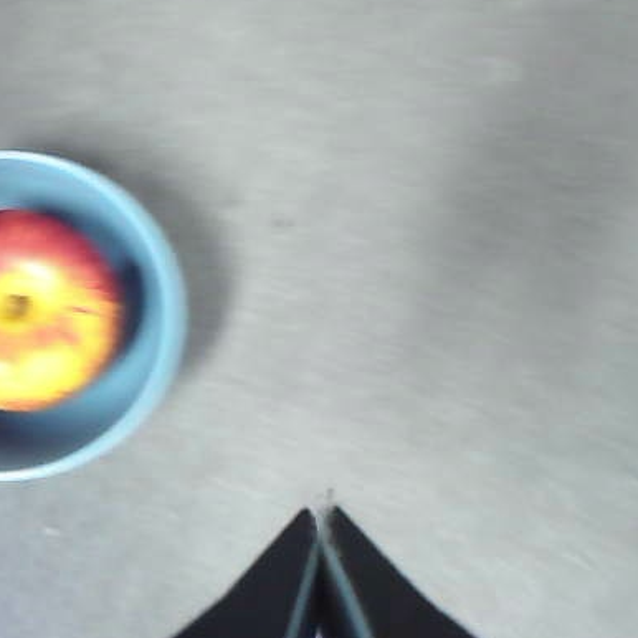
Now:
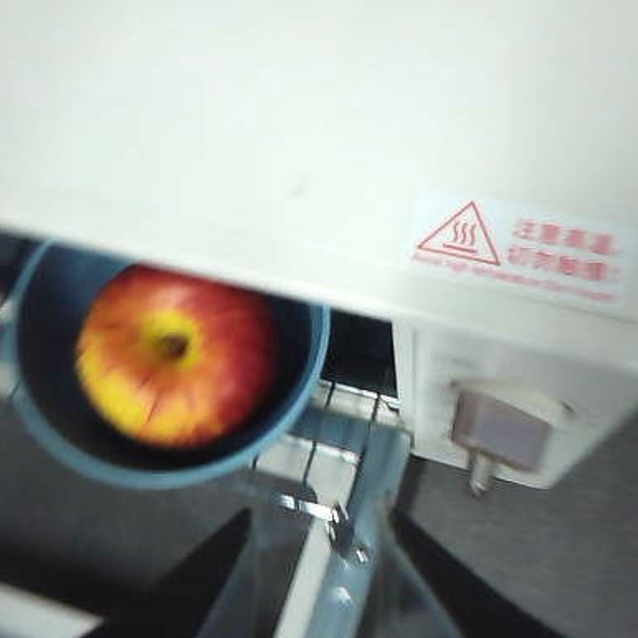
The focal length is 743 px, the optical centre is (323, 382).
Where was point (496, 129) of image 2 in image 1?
out of view
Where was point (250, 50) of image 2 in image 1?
out of view
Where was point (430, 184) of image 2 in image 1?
out of view
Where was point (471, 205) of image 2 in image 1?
out of view
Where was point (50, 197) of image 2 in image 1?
out of view
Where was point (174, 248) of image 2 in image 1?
out of view
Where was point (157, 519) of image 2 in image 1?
out of view
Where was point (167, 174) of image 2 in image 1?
out of view
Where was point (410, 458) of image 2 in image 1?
out of view
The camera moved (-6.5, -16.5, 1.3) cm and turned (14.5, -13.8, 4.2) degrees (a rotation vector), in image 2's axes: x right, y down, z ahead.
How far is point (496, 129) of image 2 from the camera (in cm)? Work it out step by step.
Match in image 1: out of view, so can't triangulate
Estimated depth ≈ 19.3 cm
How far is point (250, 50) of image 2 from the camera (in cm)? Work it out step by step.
Match in image 1: out of view, so can't triangulate
Estimated depth ≈ 20.8 cm
